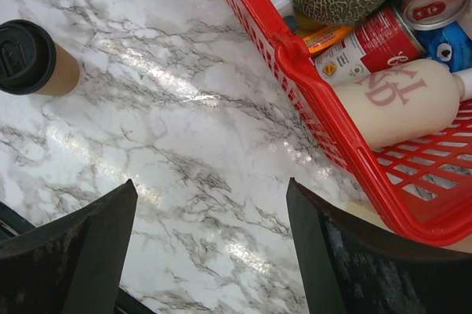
Relative to my gripper, is the cup seen at (23, 62) on the left or the right? Tell me briefly.
Left, I think.
Fingertips to the red basket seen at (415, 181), what's the distance? Answer in cm. Round it. Answer in a sentence.
I estimate 19 cm.
How much further along its pointing direction must the tool tip go to reach the level of the cup seen at (23, 62)? Answer in cm. Round it. Tell me briefly.
Estimated 22 cm.
